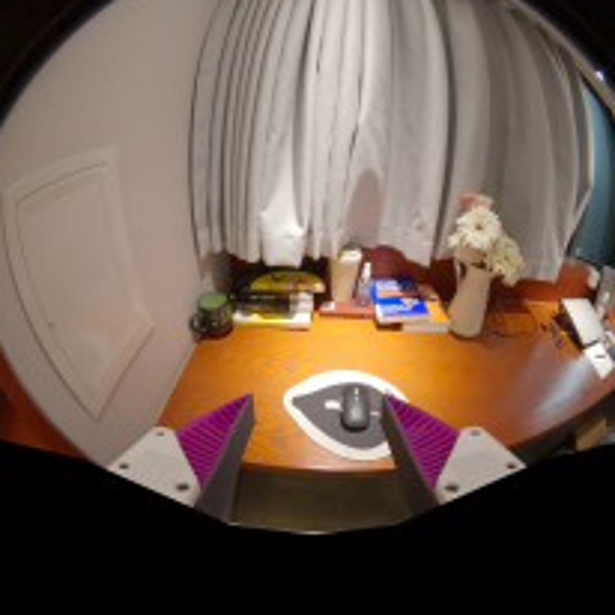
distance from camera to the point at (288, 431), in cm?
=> 46.5 centimetres
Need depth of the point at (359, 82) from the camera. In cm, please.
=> 41.0 centimetres
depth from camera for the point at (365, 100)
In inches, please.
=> 16.8 inches
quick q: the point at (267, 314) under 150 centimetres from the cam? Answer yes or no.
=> Yes
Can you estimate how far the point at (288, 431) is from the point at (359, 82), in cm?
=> 76.2 centimetres
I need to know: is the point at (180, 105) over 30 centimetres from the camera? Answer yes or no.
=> Yes
